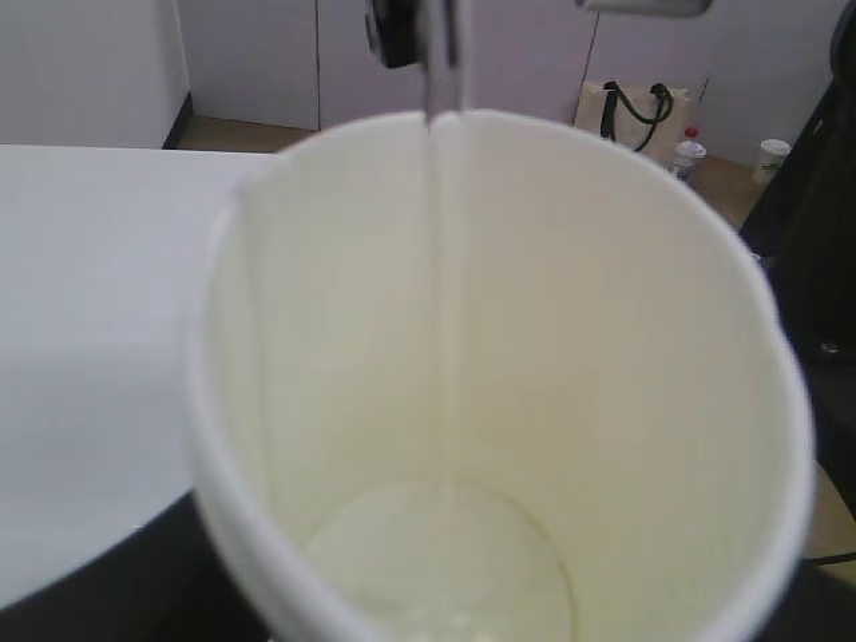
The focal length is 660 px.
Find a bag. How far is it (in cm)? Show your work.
Position in the image: (644, 119)
Edges: (580, 103), (684, 129)
Apparent size = sqrt((684 - 580)^2 + (129 - 103)^2) = 107 px
Physical size ≈ 33.0 cm
Distance from the camera = focal length * physical size / apparent size = 660 * 33.0 / 107 = 203.6 cm
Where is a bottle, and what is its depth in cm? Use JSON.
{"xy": [690, 153], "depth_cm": 193.0}
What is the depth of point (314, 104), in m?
1.834
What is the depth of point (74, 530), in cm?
23.2
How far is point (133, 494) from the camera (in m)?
0.245
